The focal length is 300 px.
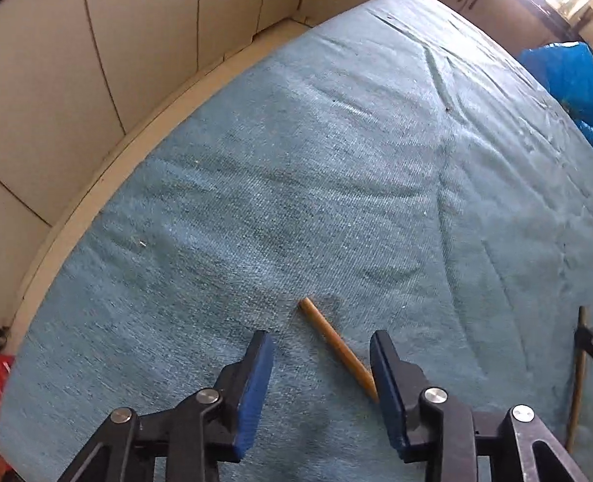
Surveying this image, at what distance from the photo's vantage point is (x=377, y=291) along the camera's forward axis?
152mm

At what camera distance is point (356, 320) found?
0.473ft

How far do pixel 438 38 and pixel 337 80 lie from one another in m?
0.21

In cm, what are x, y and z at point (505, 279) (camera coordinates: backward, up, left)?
(-17.7, -2.6, -15.1)

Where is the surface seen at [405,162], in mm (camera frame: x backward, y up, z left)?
(-186, 54, -72)

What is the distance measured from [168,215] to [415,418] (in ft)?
0.44

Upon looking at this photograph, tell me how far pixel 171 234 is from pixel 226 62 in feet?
4.31

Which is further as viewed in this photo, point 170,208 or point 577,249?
point 577,249

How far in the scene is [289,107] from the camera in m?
0.18

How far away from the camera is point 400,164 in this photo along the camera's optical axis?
18.4 cm

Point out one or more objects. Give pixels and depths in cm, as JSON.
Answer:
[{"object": "light wooden stick", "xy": [339, 349], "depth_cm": 13.6}, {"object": "blue cloth", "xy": [276, 178], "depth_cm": 15.8}]

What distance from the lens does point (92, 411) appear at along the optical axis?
0.330ft

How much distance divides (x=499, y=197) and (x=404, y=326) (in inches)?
5.79

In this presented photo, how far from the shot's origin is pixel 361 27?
23.8 cm

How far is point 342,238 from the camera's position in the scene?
0.514 feet

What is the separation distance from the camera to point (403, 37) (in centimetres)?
25.2

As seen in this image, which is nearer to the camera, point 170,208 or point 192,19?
point 170,208
